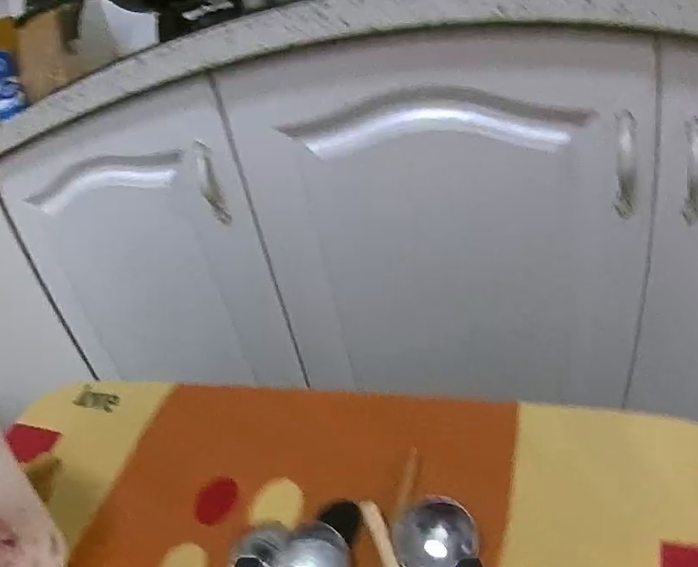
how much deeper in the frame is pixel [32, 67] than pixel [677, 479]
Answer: 27.8 inches
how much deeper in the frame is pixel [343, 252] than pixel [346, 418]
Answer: 11.6 inches
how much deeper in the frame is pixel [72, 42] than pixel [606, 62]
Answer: 21.2 inches
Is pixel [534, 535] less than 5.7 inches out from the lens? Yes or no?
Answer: no
